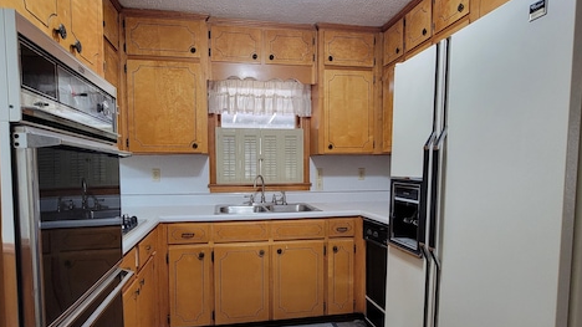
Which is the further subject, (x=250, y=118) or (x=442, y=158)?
(x=250, y=118)

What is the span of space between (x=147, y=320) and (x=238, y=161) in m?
1.49

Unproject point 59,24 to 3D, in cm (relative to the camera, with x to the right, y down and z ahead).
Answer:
(-70, -41, 98)

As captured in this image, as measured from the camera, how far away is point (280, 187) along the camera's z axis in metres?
2.98

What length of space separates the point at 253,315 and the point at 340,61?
216 centimetres

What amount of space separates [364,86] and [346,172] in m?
0.80

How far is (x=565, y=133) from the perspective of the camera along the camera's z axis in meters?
0.91

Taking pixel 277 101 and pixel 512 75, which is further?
pixel 277 101

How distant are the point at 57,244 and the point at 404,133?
145cm

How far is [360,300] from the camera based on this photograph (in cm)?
251

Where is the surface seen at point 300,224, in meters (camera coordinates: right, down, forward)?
(0.07, 0.47, 2.45)

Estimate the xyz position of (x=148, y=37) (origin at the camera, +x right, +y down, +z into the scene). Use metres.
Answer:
(-1.08, -0.94, 2.51)

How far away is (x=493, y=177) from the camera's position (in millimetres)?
1130

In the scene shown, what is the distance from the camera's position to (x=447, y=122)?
135 cm

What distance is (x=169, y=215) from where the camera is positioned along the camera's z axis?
228cm

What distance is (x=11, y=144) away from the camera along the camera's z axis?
62cm

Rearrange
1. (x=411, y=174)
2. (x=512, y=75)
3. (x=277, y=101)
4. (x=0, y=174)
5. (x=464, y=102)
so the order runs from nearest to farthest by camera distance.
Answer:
(x=0, y=174), (x=512, y=75), (x=464, y=102), (x=411, y=174), (x=277, y=101)

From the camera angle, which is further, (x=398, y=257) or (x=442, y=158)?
(x=398, y=257)

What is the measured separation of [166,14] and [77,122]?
1.97 m

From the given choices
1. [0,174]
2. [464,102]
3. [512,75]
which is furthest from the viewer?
[464,102]

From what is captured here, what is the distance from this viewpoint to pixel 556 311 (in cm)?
91

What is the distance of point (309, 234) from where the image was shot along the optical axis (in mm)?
2458

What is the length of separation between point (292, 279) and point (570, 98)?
198cm
